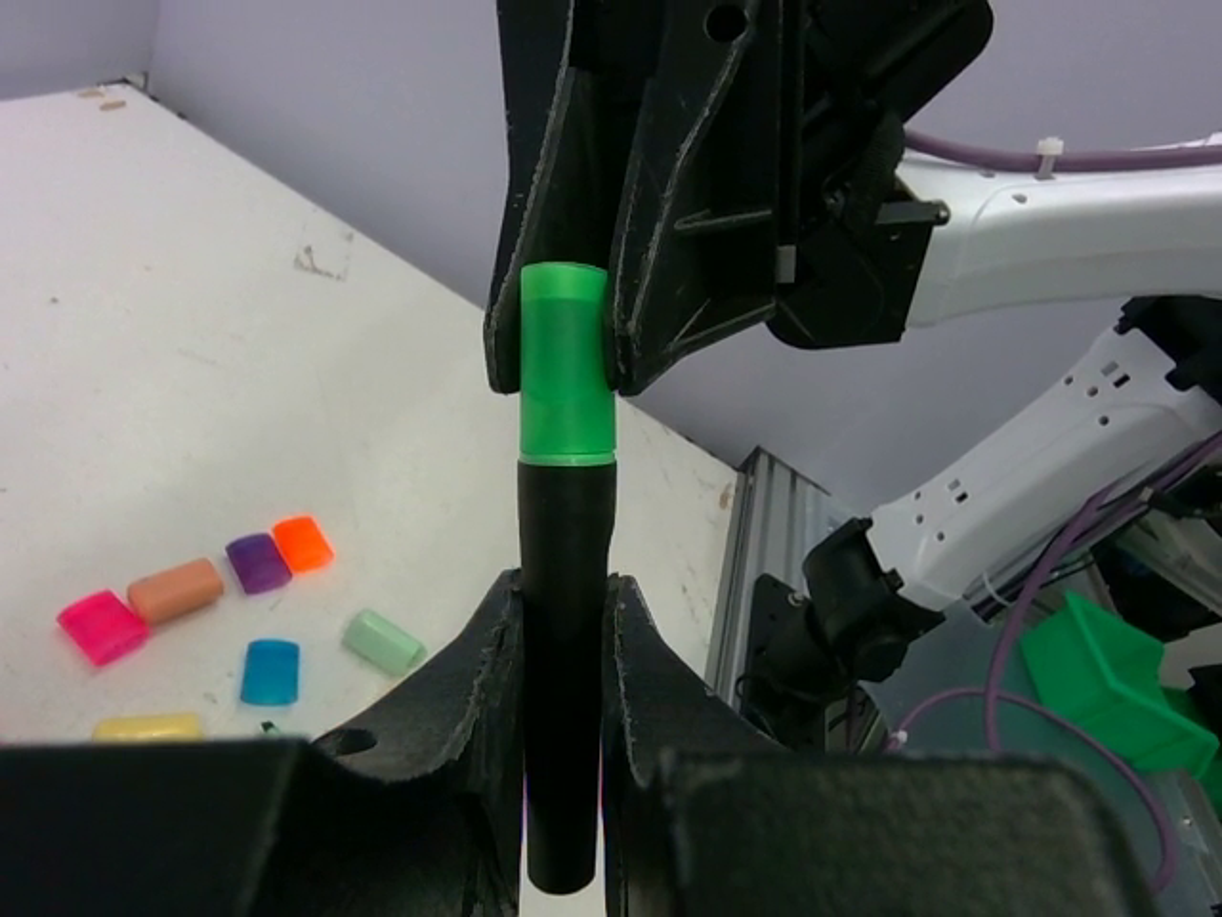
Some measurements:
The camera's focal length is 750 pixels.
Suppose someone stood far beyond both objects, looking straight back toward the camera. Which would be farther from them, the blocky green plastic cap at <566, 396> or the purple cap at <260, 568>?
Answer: the blocky green plastic cap
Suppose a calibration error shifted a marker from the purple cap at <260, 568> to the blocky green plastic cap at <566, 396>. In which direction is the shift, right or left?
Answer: right
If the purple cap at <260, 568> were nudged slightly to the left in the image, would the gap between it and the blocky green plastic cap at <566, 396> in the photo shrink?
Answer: no
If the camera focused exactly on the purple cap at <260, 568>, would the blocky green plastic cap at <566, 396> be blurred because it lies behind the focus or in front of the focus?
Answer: in front of the focus
